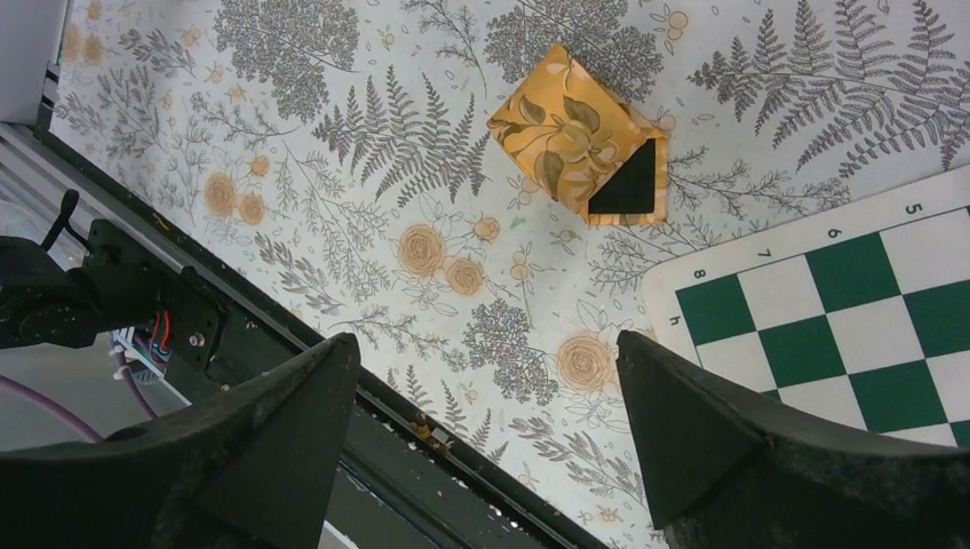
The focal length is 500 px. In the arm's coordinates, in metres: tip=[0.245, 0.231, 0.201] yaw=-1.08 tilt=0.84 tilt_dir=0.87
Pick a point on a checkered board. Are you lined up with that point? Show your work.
Checkered board: pixel (817, 309)
Going straight down, the gripper lands at: (603, 277)
Offset right in the picture ≈ 0.124 m
Offset up in the picture ≈ -0.014 m
Picture right, in the arm's axes = (cos(yaw), sin(yaw)) = (cos(-1.08), sin(-1.08)) = (0.471, -0.882)
Picture up, in the arm's axes = (-sin(yaw), cos(yaw)) = (0.882, 0.471)
Move = offset right · picture right + offset up · picture up = 0.124 · (0.471, -0.882) + (-0.014) · (0.882, 0.471) = (0.046, -0.116) m
Goal = tip + move = (0.245, 0.231) + (0.046, -0.116) = (0.291, 0.115) m
Distance to move = √(0.046² + (-0.116)²) = 0.125 m
Lined up (within 0.02 m)? 0.125 ≥ 0.02, so no
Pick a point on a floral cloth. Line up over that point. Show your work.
Floral cloth: pixel (284, 114)
Going straight down, the gripper lands at: (603, 277)
Offset right in the picture ≈ -0.266 m
Offset up in the picture ≈ 0.130 m
Picture right, in the arm's axes = (cos(yaw), sin(yaw)) = (cos(-1.08), sin(-1.08)) = (0.471, -0.882)
Picture up, in the arm's axes = (-sin(yaw), cos(yaw)) = (0.882, 0.471)
Move = offset right · picture right + offset up · picture up = -0.266 · (0.471, -0.882) + 0.130 · (0.882, 0.471) = (-0.011, 0.296) m
Goal = tip + move = (0.245, 0.231) + (-0.011, 0.296) = (0.234, 0.527) m
Distance to move = √((-0.011)² + 0.296²) = 0.296 m
Already lined up (within 0.02 m)? 0.296 ≥ 0.02, so no
